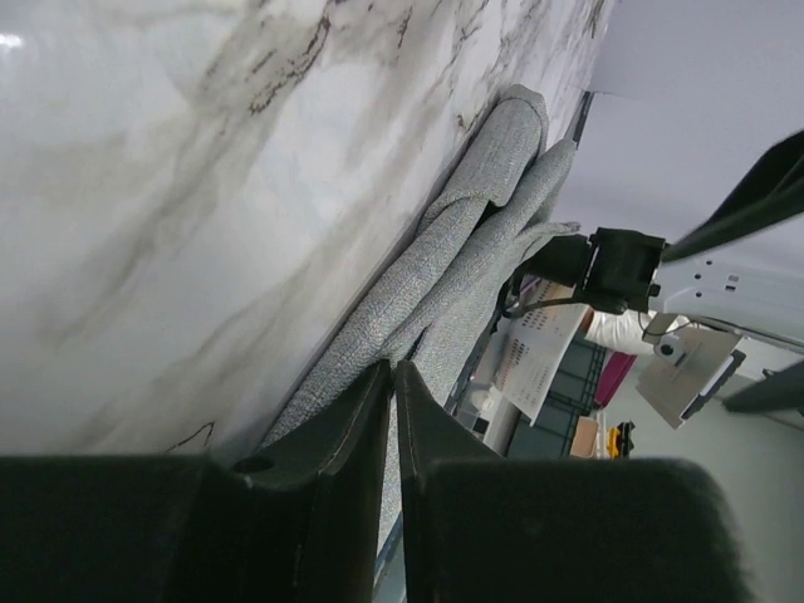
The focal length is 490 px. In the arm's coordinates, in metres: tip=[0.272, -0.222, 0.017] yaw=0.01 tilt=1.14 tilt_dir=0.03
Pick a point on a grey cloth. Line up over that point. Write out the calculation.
Grey cloth: at (425, 313)
Spot straight below the gripper: (365, 362)
Offset right in the image ≈ 0.016 m
Offset up in the image ≈ 0.012 m
Image right, in the arm's axes = (cos(yaw), sin(yaw)) = (cos(0.01), sin(0.01)) = (1.000, 0.010)
Image up, in the arm's axes = (-sin(yaw), cos(yaw)) = (-0.010, 1.000)
Move = offset right × image right + offset up × image up = 0.016 × (1.000, 0.010) + 0.012 × (-0.010, 1.000) = (0.016, 0.012) m
Target = tip + move = (0.272, -0.222) + (0.016, 0.012) = (0.288, -0.210) m
Distance to move = √(0.016² + 0.012²) = 0.02000 m
Lined up to begin with (within 0.02 m)? 0.02000 ≥ 0.02, so no
